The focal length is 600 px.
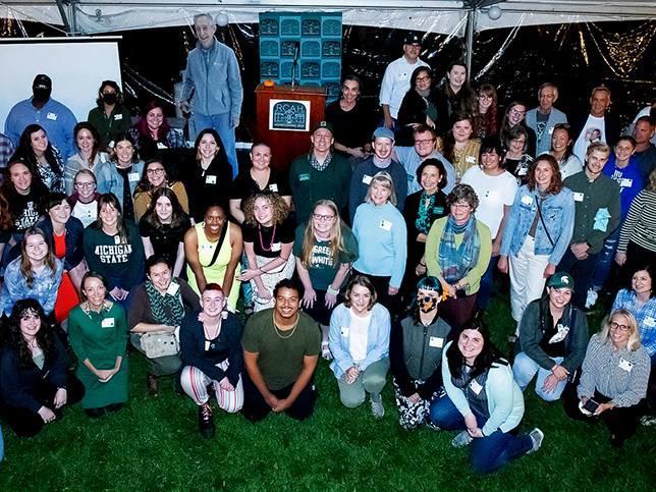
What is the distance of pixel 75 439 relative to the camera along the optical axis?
13.2 feet

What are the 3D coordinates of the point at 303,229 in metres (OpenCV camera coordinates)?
(-0.19, -0.12, 4.57)

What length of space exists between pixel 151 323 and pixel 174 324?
0.55ft

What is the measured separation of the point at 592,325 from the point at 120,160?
14.2ft

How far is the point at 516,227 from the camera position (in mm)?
4818

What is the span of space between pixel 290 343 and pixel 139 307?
1.17 meters

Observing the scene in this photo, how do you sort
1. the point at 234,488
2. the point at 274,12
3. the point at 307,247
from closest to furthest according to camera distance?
the point at 234,488
the point at 307,247
the point at 274,12

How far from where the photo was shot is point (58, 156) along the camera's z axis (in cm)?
532

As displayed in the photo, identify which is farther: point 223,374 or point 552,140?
point 552,140

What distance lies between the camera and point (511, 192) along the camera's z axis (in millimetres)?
4802

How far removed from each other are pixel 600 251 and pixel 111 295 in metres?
4.03

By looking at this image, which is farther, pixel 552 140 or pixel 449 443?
pixel 552 140

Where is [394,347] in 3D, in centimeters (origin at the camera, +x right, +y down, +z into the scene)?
(45, 69, 412)

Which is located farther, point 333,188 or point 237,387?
point 333,188

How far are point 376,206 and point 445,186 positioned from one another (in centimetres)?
73

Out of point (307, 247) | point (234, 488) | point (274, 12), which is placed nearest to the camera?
point (234, 488)

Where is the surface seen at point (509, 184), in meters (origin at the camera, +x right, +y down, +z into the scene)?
(1.43, -0.48, 4.79)

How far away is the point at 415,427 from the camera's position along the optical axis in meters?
4.17

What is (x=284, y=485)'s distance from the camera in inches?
147

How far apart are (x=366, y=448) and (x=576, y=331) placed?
1.61 meters

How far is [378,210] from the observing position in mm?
4495

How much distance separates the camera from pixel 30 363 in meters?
3.85

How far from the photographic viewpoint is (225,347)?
4.02 m
